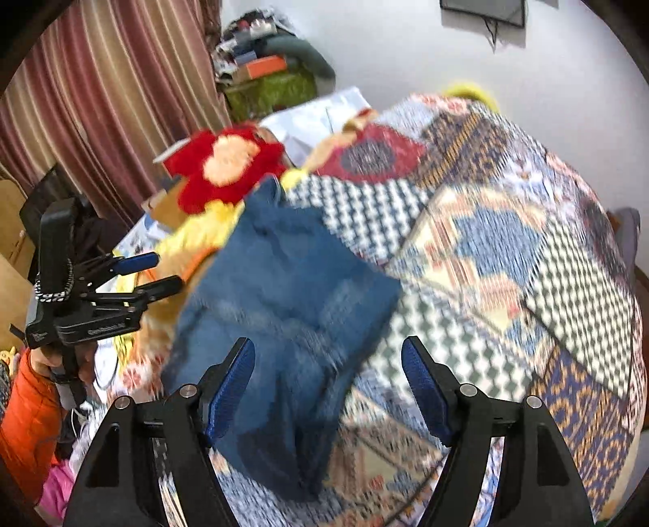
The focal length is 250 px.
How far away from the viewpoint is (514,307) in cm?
22.3

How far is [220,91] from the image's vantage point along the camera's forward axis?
1219mm

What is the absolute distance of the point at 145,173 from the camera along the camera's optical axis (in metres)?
1.124

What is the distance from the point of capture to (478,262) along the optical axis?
0.261 metres

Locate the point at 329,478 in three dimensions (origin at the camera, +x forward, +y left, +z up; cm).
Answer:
(16.9, -0.1, -18.5)

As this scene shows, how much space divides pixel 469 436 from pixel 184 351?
275 millimetres

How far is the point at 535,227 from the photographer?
0.264 m

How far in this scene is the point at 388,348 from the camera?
0.243 meters

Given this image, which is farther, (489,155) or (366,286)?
(489,155)

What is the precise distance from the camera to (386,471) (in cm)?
17.0

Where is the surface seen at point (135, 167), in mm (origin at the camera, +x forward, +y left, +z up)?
(1065, 1156, 633)

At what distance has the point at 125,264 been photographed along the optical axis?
220 millimetres

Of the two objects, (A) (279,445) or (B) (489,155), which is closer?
(A) (279,445)

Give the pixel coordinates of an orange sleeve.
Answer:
(29,422)

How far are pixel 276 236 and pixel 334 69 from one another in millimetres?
1576

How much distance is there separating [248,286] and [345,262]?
4.21 inches

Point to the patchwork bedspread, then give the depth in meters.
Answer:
(507, 243), 0.261 meters

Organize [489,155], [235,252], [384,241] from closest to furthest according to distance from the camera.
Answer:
[235,252]
[384,241]
[489,155]

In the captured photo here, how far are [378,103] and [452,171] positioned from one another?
1228 mm
